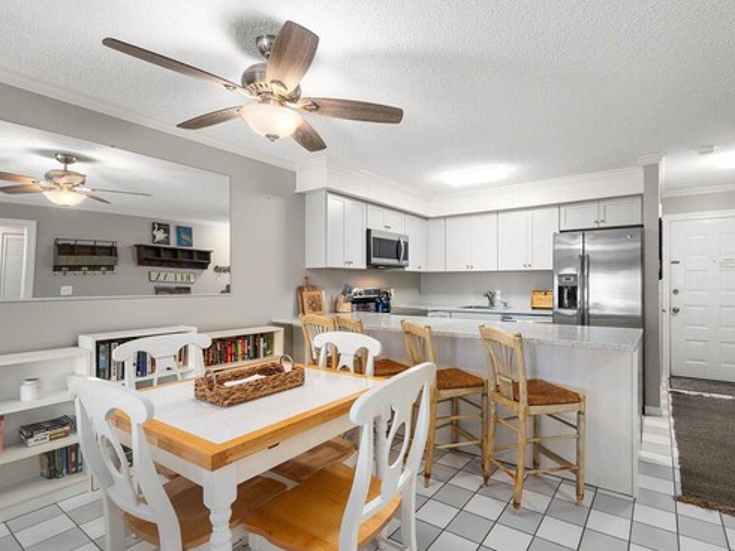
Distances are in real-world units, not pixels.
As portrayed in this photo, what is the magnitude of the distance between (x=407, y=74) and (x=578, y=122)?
1372 mm

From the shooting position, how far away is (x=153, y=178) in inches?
125

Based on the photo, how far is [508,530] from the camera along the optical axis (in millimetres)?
1885

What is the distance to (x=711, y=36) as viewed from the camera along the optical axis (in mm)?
1723

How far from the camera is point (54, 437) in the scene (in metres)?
2.56

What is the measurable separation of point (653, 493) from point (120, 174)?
13.1 ft

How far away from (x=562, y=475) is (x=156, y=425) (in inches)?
87.3

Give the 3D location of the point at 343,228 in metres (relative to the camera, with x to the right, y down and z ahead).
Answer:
(-0.22, -0.48, 4.19)

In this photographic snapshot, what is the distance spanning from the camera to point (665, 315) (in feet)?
15.2

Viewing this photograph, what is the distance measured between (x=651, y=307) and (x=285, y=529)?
3.61 metres

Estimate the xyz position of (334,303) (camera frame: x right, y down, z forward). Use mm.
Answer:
(-335, 314, 4530)

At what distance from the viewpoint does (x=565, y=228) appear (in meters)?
4.19

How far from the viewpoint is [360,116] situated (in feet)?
6.74

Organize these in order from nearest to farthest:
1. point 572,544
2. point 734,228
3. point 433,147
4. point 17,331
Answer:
point 572,544 → point 17,331 → point 433,147 → point 734,228

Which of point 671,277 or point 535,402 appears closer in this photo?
point 535,402

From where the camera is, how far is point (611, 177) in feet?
12.4

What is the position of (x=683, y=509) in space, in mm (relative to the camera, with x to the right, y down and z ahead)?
(1709, 1266, 1950)

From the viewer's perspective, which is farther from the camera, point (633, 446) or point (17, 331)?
point (17, 331)

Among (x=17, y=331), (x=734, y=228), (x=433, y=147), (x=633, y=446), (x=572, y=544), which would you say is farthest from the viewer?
(x=734, y=228)

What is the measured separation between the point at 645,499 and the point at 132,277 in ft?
11.8

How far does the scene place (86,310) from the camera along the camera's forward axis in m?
2.86

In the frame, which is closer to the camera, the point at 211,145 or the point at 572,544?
the point at 572,544

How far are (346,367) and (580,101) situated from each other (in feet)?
7.31
